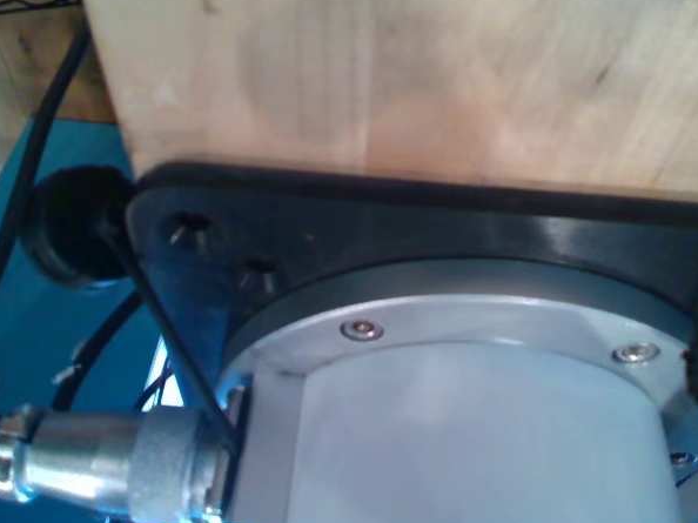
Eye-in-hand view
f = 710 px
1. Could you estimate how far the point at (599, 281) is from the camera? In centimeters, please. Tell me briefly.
In this image, the depth of the point at (599, 281) is roughly 13.2 cm.
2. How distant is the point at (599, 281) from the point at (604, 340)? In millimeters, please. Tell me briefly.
The real-world distance between the point at (604, 340) and the point at (599, 281) is approximately 15 mm.
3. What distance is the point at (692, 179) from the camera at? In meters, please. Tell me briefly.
The range from the camera to the point at (692, 179) is 0.126 m.
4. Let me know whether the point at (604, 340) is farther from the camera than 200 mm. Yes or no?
No
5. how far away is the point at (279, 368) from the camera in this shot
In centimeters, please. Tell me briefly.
The distance from the camera to the point at (279, 368) is 15.4 cm.
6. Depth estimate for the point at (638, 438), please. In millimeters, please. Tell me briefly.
The range from the camera to the point at (638, 438) is 138 mm.
